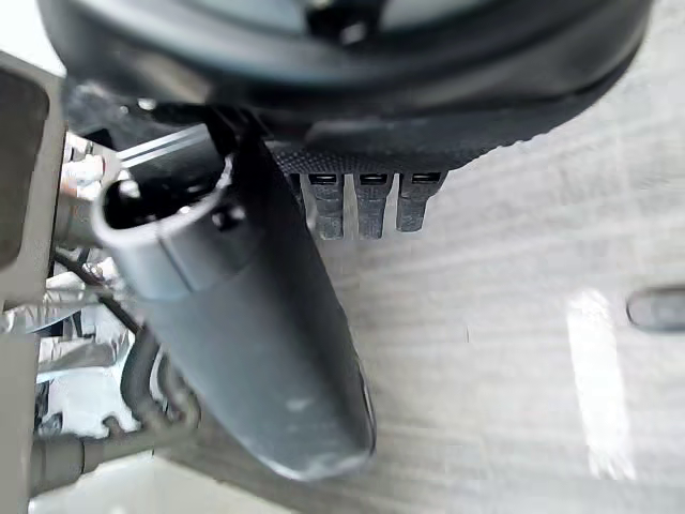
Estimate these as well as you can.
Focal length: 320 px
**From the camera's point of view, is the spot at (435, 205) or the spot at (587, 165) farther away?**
The spot at (435, 205).

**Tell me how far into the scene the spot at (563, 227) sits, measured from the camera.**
55.2 centimetres.

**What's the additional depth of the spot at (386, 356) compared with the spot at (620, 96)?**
20.1 centimetres.

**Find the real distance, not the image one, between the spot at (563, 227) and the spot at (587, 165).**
10.9 centimetres.

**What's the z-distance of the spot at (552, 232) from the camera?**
55.9 centimetres.

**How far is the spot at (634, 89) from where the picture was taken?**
51.3 centimetres.

